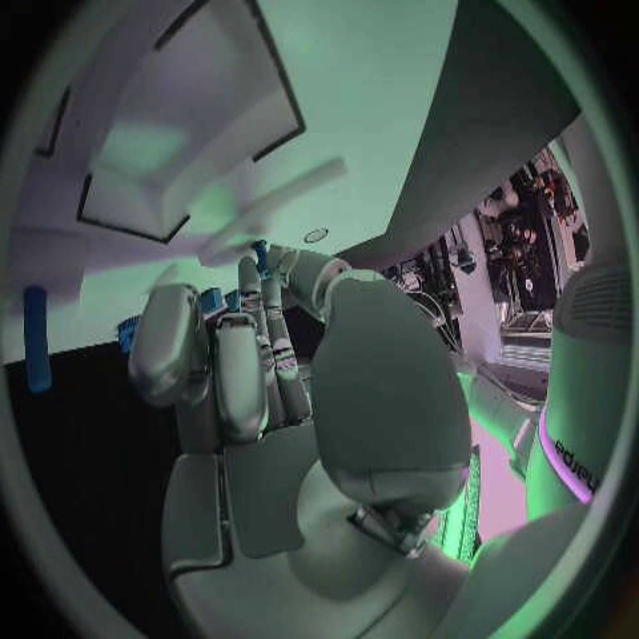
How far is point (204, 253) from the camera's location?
4.29 inches

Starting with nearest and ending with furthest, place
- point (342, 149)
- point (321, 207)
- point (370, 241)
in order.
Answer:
point (342, 149) → point (321, 207) → point (370, 241)

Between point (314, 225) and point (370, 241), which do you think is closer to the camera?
point (314, 225)

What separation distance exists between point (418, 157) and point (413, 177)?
25 mm

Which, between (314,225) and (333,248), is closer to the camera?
(314,225)

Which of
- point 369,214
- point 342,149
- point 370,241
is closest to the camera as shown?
point 342,149

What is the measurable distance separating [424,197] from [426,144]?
9.1cm

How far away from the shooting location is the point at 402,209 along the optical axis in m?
0.175

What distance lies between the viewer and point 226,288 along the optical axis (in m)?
0.186

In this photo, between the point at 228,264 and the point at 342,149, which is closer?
the point at 342,149

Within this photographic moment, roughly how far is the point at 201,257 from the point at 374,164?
0.128 m

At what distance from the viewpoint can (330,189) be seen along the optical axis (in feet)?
0.336

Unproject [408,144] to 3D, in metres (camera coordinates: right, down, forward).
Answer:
(0.057, -0.085, 0.081)

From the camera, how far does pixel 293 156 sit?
70mm

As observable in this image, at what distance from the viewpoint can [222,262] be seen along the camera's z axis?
0.432ft

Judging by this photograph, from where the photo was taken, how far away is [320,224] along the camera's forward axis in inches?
5.52

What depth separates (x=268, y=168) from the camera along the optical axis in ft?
0.233

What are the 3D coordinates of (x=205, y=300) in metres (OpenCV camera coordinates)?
(-0.111, -0.015, 0.162)

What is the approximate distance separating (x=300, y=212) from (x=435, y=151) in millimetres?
107

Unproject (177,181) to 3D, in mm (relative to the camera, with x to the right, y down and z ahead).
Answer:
(-44, -35, 41)

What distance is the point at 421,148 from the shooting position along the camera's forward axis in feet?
0.281

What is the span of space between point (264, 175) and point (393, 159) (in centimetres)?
8.2

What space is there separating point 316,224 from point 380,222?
10.0 cm
